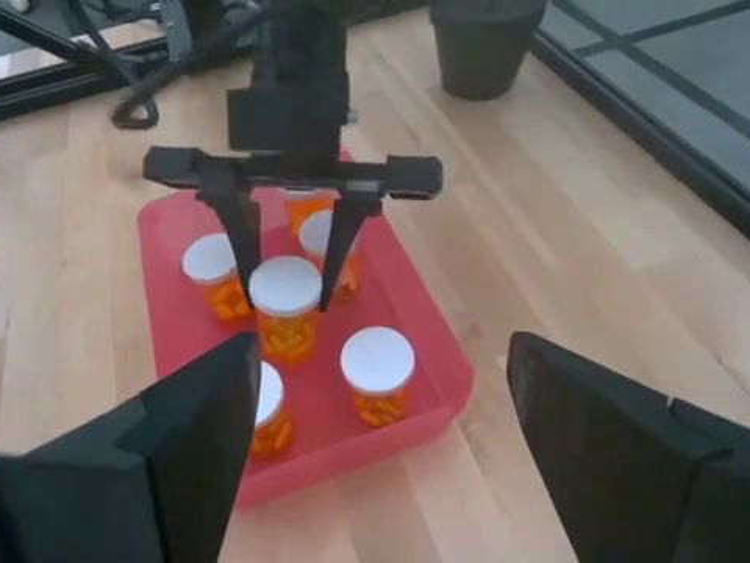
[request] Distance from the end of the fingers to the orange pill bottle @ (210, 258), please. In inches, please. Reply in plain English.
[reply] Close to 11.4 inches.
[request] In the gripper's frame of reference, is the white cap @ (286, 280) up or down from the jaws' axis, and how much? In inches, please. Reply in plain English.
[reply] The TCP, moving up or down in gripper coordinates to center on the white cap @ (286, 280), needs to go 2.2 inches down.
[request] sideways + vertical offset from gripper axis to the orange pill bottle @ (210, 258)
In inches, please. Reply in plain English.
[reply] The gripper should go 3.9 inches to the left and 2.5 inches down.
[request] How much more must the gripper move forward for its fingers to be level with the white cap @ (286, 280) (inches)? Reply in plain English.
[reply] It's 7.8 inches.
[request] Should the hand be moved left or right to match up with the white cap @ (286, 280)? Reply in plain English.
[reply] Left, no doubt.
